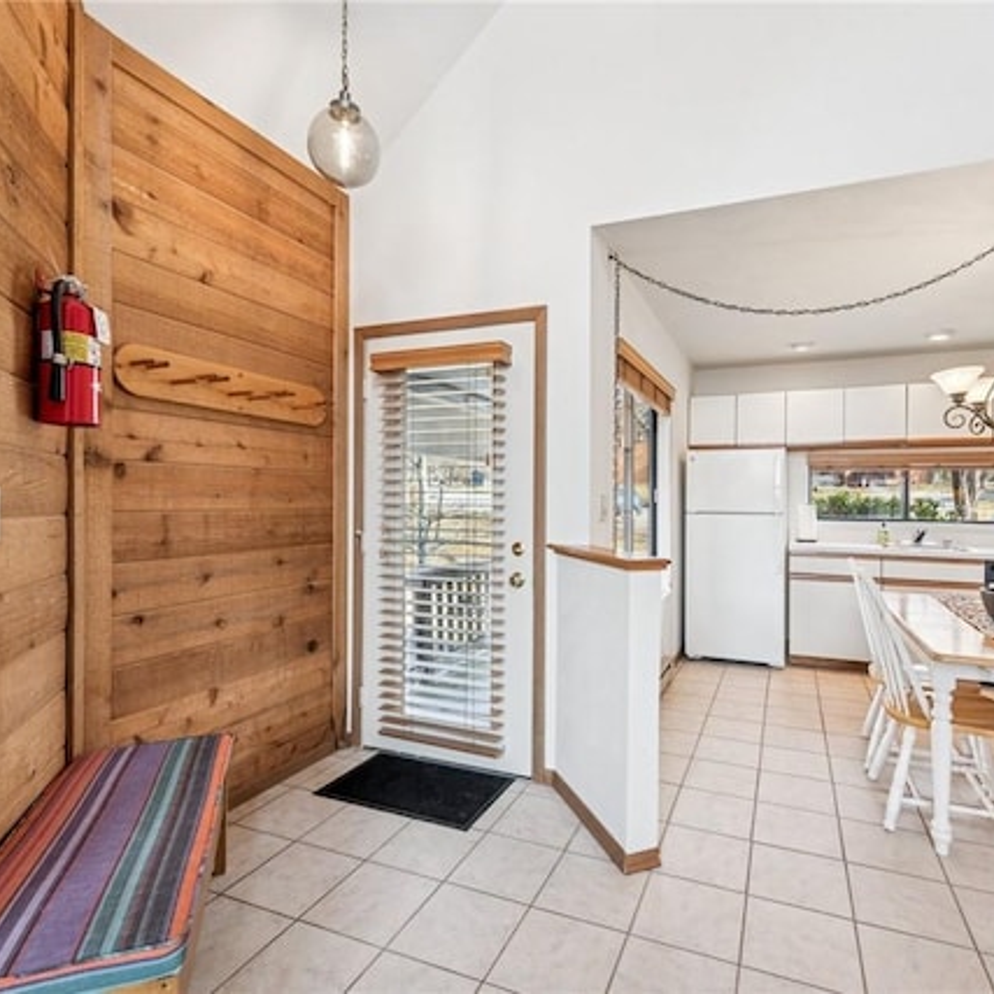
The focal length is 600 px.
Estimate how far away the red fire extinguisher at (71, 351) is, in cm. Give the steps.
Opposite edges: (73, 276), (69, 428)
Real size ≈ 39.5 cm
Size in the image = √((73 - 69)² + (428 - 276)²) = 152 px
Depth = focal length × real size / size in the image = 600 × 39.5 / 152 = 155.9 cm
